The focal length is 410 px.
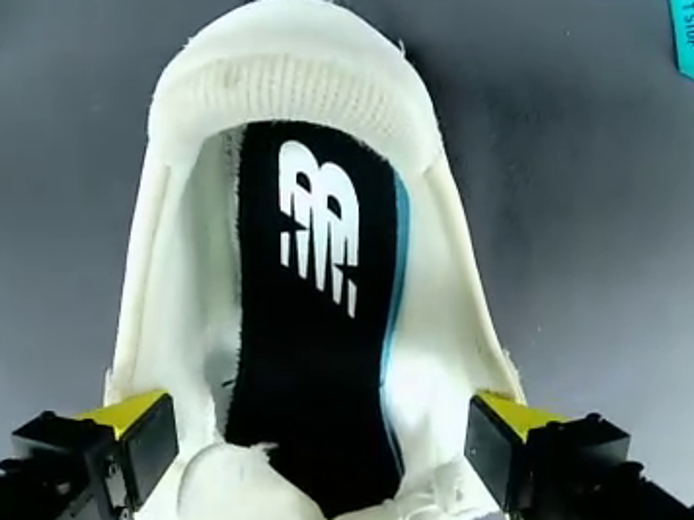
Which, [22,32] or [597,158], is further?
[597,158]

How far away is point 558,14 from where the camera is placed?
158mm

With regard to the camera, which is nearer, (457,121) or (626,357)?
(457,121)

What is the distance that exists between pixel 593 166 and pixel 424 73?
104 mm

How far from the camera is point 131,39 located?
138 mm

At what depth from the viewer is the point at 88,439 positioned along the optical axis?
0.07 m

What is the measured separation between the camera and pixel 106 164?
152 mm

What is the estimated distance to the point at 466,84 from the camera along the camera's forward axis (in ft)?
0.54

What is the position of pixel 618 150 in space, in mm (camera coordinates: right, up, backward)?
(150, 58, -183)

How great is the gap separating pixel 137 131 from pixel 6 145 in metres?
0.07

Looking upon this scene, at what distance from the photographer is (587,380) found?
22.7 centimetres

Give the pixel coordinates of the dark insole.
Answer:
(316,297)

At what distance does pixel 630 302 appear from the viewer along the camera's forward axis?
0.21m

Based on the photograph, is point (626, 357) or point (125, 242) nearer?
point (125, 242)

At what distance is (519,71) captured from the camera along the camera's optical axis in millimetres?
165

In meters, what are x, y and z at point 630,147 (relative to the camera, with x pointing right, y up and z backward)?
(0.160, 0.062, -0.184)

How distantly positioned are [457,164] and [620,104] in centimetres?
11.0

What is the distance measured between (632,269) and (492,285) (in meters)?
0.10
